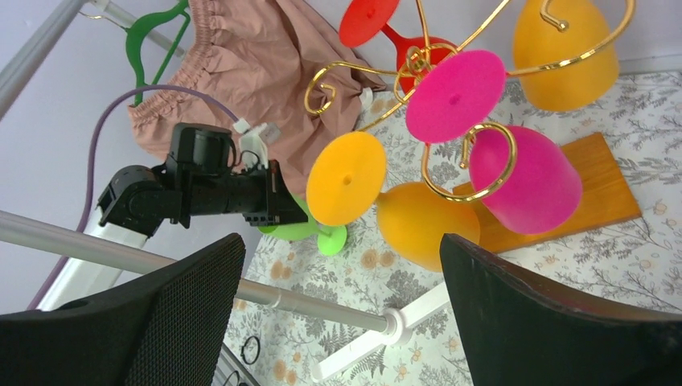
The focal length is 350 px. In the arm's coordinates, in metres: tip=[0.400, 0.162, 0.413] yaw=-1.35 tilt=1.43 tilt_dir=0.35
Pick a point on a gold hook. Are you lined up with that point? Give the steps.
Gold hook: pixel (576, 59)
Where the gripper would land if it went straight down: (565, 334)
Error right in the image ≈ 0.104 m
Error up in the image ≈ 0.111 m
Image right, in the arm's axes = (cos(yaw), sin(yaw)) = (cos(-1.35), sin(-1.35)) = (0.219, -0.976)
Image up, in the arm's axes = (-sin(yaw), cos(yaw)) = (0.976, 0.219)
Move = error right × image right + error up × image up = 0.104 × (0.219, -0.976) + 0.111 × (0.976, 0.219) = (0.131, -0.077) m
New position = tip + move = (0.400, 0.162) + (0.131, -0.077) = (0.531, 0.085) m
Distance to move = √(0.131² + (-0.077)²) = 0.152 m
Lined up (within 0.02 m)? 0.152 ≥ 0.02, so no
